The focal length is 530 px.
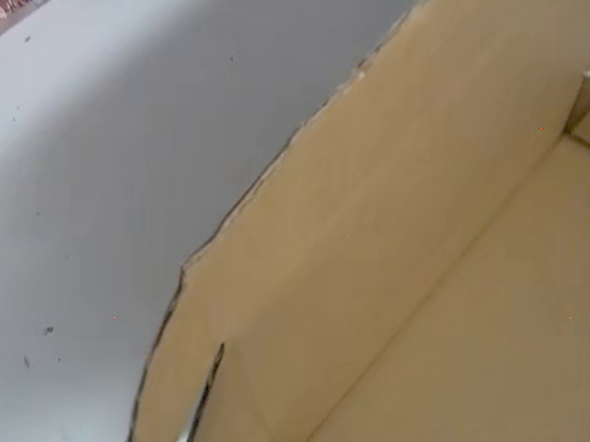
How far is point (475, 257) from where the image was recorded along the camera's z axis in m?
0.376

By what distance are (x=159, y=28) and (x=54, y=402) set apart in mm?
296

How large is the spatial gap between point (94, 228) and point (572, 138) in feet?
1.033

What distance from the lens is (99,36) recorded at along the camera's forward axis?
1.440 feet

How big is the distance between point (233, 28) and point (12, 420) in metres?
0.327

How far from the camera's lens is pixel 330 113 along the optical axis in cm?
12.3

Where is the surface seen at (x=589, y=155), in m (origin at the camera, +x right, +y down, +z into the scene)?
(0.172, -0.040, 0.407)

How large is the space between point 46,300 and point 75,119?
0.144m

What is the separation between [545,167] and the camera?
401 mm

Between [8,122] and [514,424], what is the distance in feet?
1.277

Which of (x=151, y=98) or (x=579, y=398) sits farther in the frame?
(x=151, y=98)

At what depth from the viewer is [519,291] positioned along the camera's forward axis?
0.369 m

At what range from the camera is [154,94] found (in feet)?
1.368

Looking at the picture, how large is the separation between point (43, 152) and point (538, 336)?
0.342 m

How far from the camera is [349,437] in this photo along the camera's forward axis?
0.329m

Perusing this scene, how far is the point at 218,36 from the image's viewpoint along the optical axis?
0.442 m

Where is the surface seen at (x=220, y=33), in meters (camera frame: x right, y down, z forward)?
(-0.062, -0.146, 0.443)

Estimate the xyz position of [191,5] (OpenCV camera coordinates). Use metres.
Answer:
(-0.088, -0.175, 0.454)

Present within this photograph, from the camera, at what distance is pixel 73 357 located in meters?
0.332
